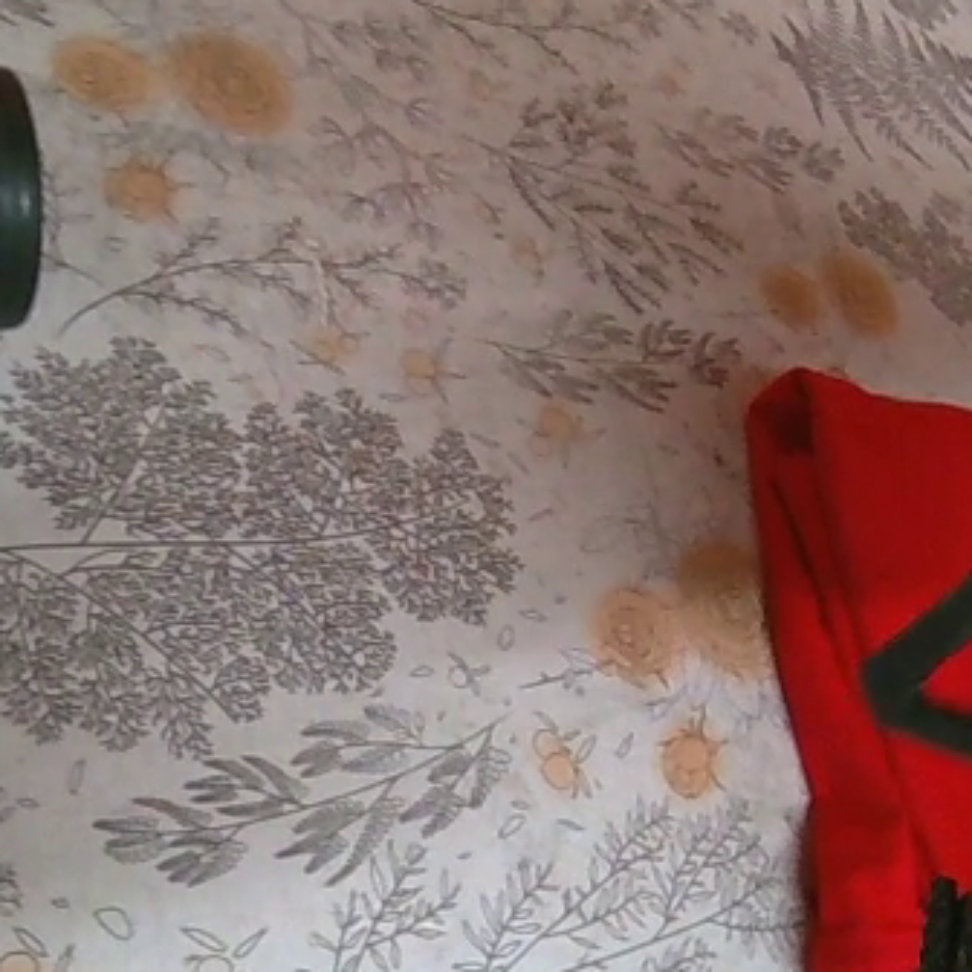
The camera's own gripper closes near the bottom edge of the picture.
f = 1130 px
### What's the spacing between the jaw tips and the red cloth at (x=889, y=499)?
31.3 cm.

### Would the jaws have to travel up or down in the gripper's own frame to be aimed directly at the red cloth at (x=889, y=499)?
Down.

